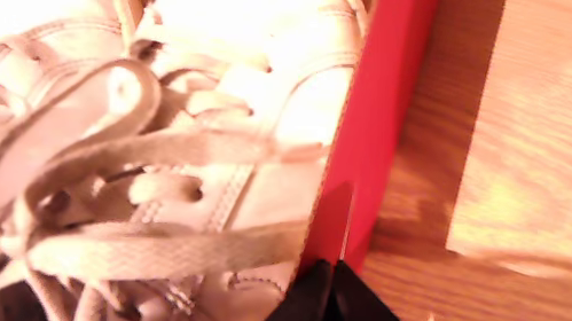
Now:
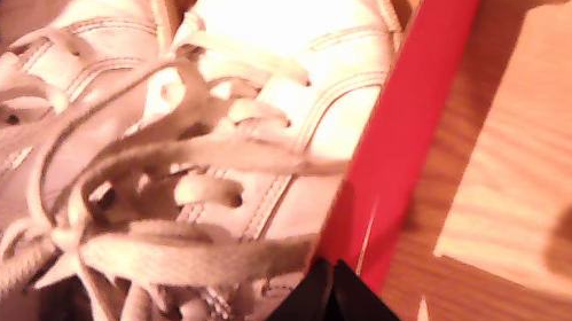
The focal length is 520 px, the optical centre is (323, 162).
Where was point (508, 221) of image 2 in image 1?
hidden
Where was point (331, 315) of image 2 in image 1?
on the gripper
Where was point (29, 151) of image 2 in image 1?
out of view
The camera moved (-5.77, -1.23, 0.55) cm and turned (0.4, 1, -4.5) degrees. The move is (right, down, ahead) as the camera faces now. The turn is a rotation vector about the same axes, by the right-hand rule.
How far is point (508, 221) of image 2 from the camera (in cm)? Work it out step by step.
In image 1: hidden, so can't triangulate
Depth by eye ≈ 20.1 cm
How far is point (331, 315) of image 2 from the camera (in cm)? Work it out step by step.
In image 1: it moves with the camera, so can't triangulate
Depth by eye ≈ 11.2 cm
